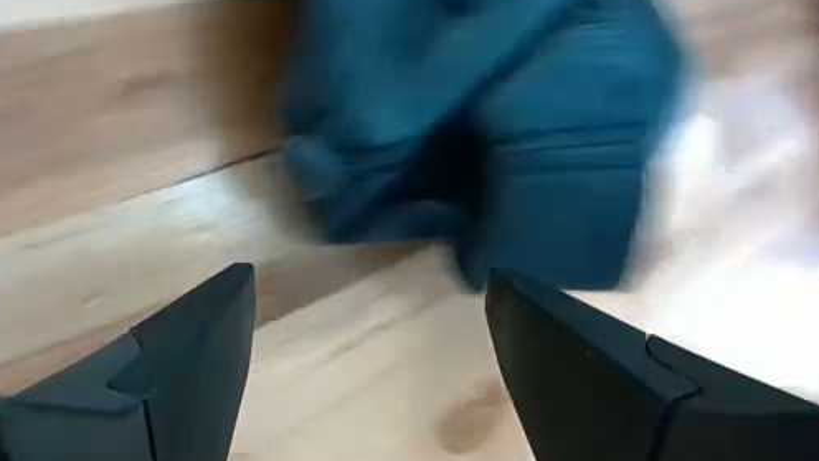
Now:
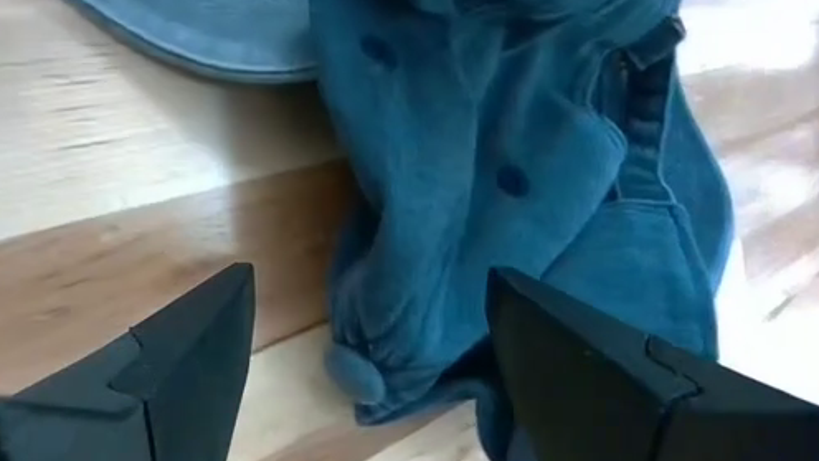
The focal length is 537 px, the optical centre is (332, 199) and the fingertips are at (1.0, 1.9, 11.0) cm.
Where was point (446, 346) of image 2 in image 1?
[398, 123]
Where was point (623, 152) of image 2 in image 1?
out of view
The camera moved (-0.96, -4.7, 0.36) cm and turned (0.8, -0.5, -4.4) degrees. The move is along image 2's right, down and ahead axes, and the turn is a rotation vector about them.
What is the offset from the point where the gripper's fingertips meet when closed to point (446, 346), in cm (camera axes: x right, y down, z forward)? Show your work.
Match in image 1: (398, 123)
Lens distortion: small
Corrected for the turn = (398, 123) rotated by (-0.8, 0.5, 4.4) degrees = (408, 136)
Parallax in y = 136 − 346 = -210 px
Pixels from centre = 136 − 199 = -63 px
Depth = (focal length × move down − pixels from centre × move ahead) / parallax = (537 × (-4.7) − (-63) × 0.36) / (-210) = (-2523.9 − (-22.68)) / (-210) = -2501.22 / (-210) = 11.9 cm
Right of the camera = (x − centre x) × depth / focal length = (446 − 332) × 11.9 / 537 = 2.5 cm
Down from the camera = (y − centre y) × depth / focal length = (346 − 199) × 11.9 / 537 = 3.3 cm
Offset = (right, down, depth) − fingertips = (2.5, 3.3, 11.9) − (1.0, 1.9, 11.0) = (1.5, 1.4, 0.9) cm
Is that point where the fingertips would close? maybe
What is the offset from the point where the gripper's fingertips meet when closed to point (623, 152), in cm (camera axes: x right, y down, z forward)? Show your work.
Match in image 1: out of view, so can't triangulate
Estimated depth ≈ 16.2 cm
Right of the camera = (x − centre x) × depth / focal length = (623 − 332) × 16.2 / 537 = 8.8 cm
Down from the camera = (y − centre y) × depth / focal length = (152 − 199) × 16.2 / 537 = -1.4 cm
Offset = (right, down, depth) − fingertips = (8.8, -1.4, 16.2) − (1.0, 1.9, 11.0) = (7.8, -3.3, 5.2) cm
Is that point where the fingertips would close? no
